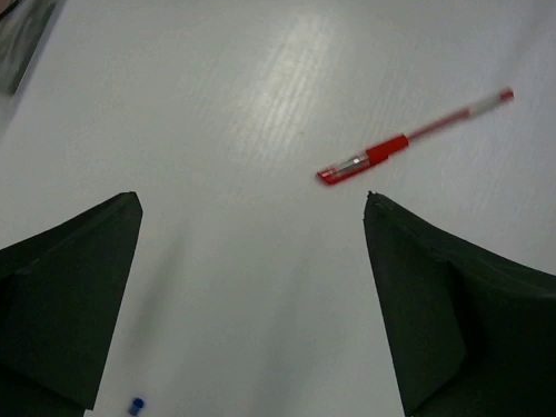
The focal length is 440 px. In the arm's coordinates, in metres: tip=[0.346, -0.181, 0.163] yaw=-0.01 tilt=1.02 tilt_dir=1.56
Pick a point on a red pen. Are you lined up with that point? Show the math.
Red pen: at (376, 155)
Going straight down, the gripper lands at: (254, 210)
Error right in the image ≈ 0.084 m
Error up in the image ≈ 0.037 m
Image right, in the arm's axes = (cos(yaw), sin(yaw)) = (cos(-0.01), sin(-0.01)) = (1.000, -0.010)
Image up, in the arm's axes = (-sin(yaw), cos(yaw)) = (0.010, 1.000)
Move = error right × image right + error up × image up = 0.084 × (1.000, -0.010) + 0.037 × (0.010, 1.000) = (0.084, 0.036) m
New position = tip + move = (0.346, -0.181) + (0.084, 0.036) = (0.430, -0.145) m
Length of the move = √(0.084² + 0.036²) = 0.091 m
Lined up (within 0.02 m)? 0.091 ≥ 0.02, so no
